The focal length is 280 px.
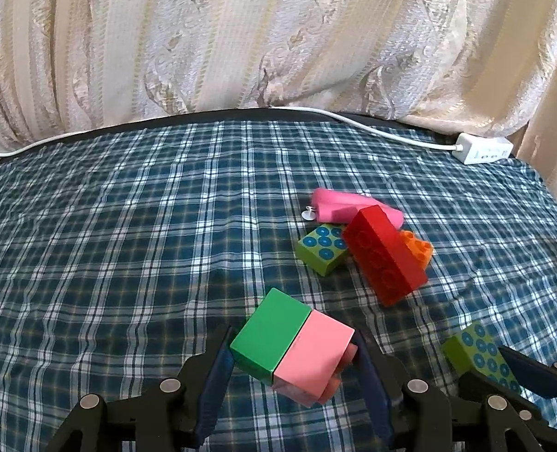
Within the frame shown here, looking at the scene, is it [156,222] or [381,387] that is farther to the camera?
[156,222]

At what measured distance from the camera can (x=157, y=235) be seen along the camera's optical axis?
216 mm

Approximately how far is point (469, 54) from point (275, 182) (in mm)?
435

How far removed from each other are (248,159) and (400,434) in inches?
11.37

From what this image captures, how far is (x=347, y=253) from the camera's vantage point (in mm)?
205

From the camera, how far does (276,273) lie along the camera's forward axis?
0.196m

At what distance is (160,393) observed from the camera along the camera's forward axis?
0.222 ft

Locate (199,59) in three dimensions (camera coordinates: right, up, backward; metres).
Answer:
(-0.114, 0.241, -0.344)

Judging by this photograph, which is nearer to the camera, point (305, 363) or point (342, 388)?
point (305, 363)

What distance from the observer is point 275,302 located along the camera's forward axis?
4.33 inches

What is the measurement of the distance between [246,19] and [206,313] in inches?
14.39

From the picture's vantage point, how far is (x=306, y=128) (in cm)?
38.6

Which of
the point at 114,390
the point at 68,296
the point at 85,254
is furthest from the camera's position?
the point at 85,254

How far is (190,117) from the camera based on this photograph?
0.395m

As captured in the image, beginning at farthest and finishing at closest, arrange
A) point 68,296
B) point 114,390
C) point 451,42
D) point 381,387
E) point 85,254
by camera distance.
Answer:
point 451,42 > point 85,254 > point 68,296 > point 114,390 > point 381,387

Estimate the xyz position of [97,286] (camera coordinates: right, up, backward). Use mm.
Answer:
(-134, -40, -176)

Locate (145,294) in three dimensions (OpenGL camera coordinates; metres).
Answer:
(-0.092, -0.045, -0.175)

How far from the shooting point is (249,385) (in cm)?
13.5

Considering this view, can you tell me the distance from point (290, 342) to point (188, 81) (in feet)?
1.316

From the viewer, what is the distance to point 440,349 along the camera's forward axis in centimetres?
15.5

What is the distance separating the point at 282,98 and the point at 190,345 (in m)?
0.373

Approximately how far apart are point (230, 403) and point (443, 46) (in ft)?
1.543
